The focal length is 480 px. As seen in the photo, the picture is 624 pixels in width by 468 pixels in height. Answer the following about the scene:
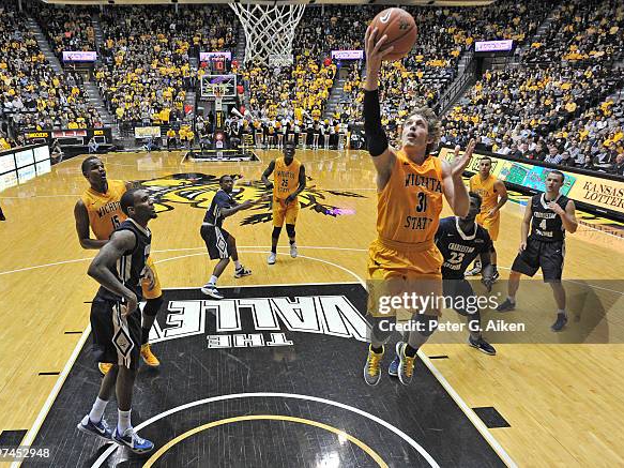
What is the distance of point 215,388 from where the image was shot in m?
4.26

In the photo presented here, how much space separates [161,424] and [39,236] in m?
6.85

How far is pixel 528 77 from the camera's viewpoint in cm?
2273

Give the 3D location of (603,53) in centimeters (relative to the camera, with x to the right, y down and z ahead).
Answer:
(1282, -797, 2130)

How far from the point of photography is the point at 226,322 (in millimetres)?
5518

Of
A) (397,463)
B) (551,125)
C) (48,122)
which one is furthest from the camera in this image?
(48,122)

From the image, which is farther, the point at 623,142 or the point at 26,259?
the point at 623,142

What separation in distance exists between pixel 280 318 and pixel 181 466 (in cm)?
246

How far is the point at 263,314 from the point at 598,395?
11.5ft

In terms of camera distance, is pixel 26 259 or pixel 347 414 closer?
pixel 347 414

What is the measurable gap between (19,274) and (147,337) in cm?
382

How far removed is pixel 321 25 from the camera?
110ft

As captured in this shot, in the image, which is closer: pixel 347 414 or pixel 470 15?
pixel 347 414

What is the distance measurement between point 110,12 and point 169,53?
6.61m

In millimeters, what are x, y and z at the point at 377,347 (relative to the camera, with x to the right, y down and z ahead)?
(521, 907, 3845)

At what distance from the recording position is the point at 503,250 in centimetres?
869

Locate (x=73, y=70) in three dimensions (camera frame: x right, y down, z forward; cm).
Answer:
(-1420, -974, 2845)

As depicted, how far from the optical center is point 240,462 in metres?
3.40

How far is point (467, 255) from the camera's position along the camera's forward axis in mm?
4703

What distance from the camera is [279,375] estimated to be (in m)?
4.49

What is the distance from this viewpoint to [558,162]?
14.3 metres

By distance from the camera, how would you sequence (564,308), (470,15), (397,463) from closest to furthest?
(397,463) → (564,308) → (470,15)

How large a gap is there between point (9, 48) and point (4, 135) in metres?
8.85
